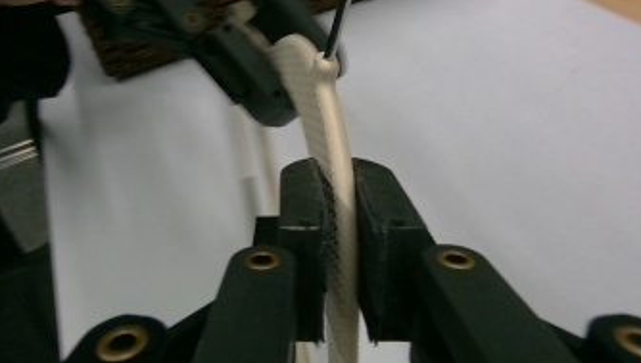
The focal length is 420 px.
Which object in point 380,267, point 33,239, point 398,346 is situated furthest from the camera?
point 33,239

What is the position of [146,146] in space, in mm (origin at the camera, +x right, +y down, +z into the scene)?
(-129, -26, 303)

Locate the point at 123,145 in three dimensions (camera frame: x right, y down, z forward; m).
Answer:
(-0.149, -0.028, 0.306)

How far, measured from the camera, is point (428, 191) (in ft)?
0.871

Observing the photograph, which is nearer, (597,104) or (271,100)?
(271,100)

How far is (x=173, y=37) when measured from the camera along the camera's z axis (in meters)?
0.135

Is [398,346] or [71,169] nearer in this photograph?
[398,346]

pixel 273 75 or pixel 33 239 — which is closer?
pixel 273 75

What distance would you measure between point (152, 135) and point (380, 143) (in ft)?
0.561

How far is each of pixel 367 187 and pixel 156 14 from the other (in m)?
0.094

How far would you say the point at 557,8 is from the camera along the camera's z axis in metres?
0.398

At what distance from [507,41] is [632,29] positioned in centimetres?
10.5

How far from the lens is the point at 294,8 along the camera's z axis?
149 millimetres

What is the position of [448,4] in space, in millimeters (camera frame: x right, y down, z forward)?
(126, -175, 413)

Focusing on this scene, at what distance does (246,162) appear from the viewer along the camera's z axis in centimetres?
28.9

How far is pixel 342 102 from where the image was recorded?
1.066 ft

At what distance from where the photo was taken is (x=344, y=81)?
0.342 metres

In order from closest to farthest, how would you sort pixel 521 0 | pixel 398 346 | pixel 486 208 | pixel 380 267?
pixel 380 267
pixel 398 346
pixel 486 208
pixel 521 0

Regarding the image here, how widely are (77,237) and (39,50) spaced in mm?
116

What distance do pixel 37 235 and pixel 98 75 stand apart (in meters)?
0.913

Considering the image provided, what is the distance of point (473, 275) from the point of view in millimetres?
68

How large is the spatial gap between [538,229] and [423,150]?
85 mm

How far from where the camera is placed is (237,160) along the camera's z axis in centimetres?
29.0
